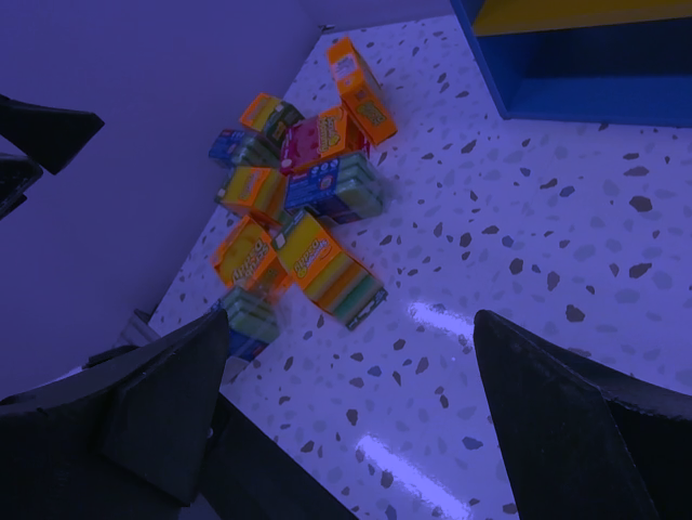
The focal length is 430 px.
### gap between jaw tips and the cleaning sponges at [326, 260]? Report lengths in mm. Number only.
368

